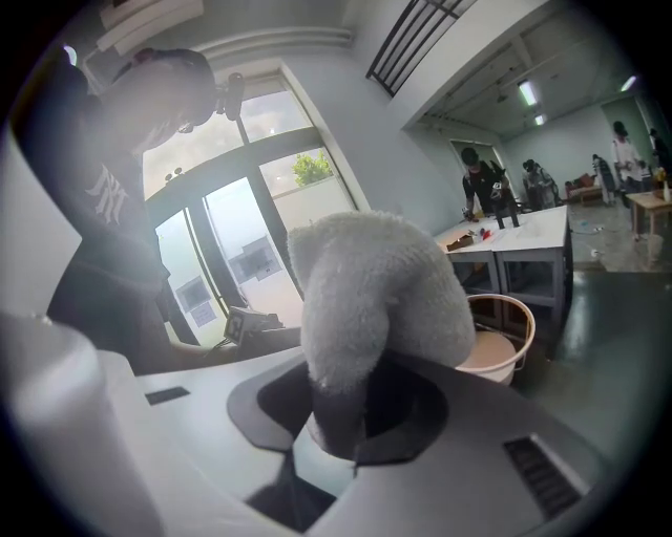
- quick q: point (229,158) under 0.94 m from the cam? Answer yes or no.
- No
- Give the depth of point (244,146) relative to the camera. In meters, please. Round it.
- Roughly 1.5 m
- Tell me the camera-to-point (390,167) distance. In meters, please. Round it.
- Roughly 1.7 m
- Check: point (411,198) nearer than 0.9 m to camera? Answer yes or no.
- No
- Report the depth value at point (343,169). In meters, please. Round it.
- Roughly 1.8 m
